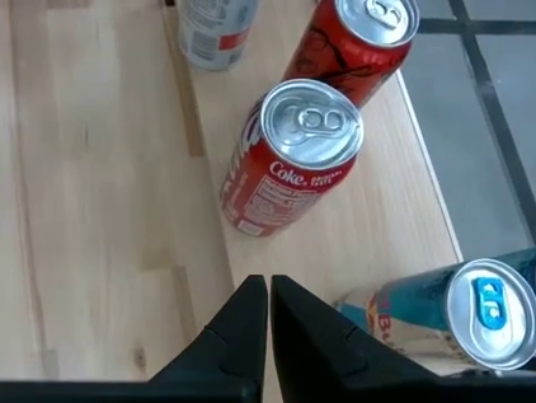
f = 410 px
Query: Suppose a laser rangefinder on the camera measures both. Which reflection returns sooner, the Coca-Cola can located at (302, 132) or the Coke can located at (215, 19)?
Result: the Coca-Cola can
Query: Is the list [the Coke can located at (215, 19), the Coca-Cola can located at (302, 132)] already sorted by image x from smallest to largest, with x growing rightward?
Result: yes
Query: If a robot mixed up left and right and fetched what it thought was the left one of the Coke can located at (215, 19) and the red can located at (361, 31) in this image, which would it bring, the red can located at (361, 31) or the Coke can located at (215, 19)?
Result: the red can
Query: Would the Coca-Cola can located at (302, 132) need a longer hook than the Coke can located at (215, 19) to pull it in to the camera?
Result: no
